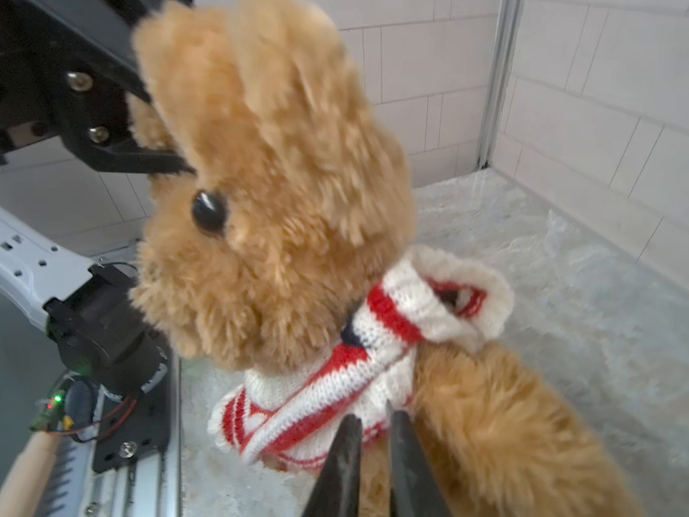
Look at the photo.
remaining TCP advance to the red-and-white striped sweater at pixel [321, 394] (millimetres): 15
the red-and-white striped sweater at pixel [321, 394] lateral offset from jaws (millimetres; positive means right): -14
